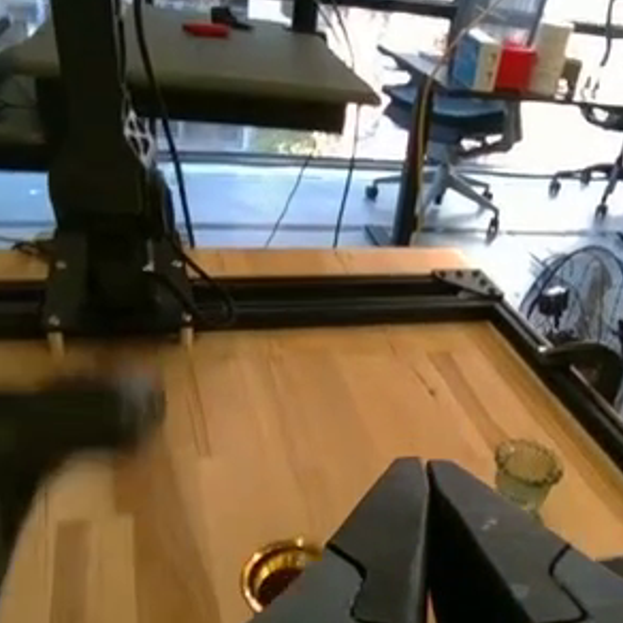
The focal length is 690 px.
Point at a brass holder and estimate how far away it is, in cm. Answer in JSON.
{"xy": [282, 557], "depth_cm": 22.0}
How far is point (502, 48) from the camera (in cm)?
219.4
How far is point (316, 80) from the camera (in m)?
0.97
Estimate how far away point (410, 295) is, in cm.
72.6
